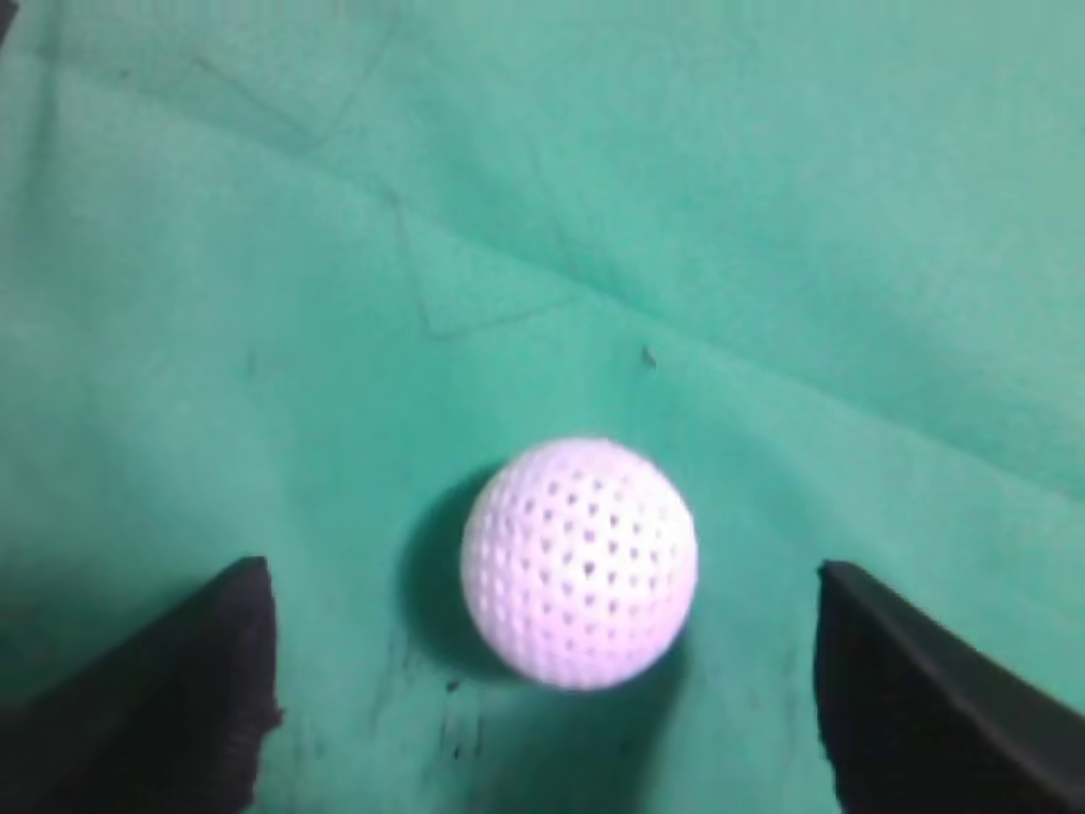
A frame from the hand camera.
<question>I need the width of the ball.
a: 4.2 cm
b: 2.1 cm</question>
<answer>a: 4.2 cm</answer>
<question>In this picture, how far from the camera is the ball?
a: 13.7 cm
b: 7.2 cm</question>
<answer>a: 13.7 cm</answer>
